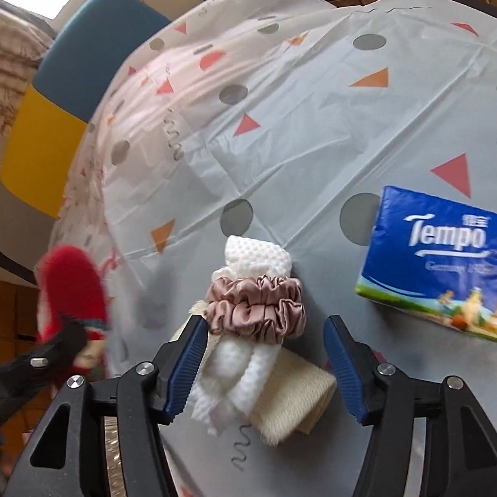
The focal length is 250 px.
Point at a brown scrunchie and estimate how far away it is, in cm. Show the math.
Pixel: (258, 309)
Edges: (206, 309), (304, 309)
Size in pixels = 304 - 206 = 98 px
Actual size ~ 4.8 cm
Depth = focal length * actual size / size in pixels = 250 * 4.8 / 98 = 12.2 cm
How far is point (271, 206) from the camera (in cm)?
16.9
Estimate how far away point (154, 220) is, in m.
0.22
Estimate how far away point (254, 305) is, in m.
0.12
